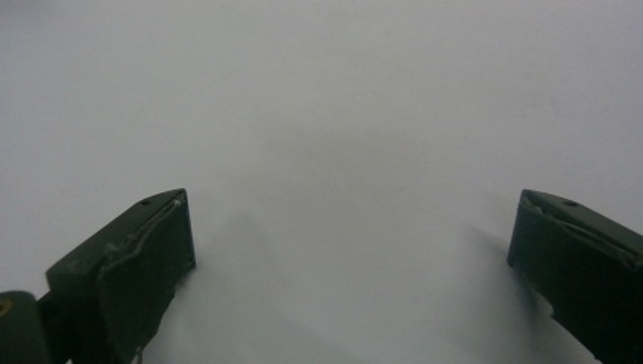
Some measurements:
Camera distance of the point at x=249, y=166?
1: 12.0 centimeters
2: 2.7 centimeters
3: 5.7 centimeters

1: 12.0 centimeters

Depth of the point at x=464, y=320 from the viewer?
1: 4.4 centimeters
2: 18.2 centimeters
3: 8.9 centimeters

3: 8.9 centimeters

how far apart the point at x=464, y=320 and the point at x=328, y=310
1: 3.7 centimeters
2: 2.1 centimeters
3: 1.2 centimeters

1: 3.7 centimeters

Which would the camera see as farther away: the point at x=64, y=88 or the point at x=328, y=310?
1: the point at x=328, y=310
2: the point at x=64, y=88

2: the point at x=64, y=88

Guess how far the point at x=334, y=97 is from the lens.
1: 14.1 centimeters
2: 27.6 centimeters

1: 14.1 centimeters

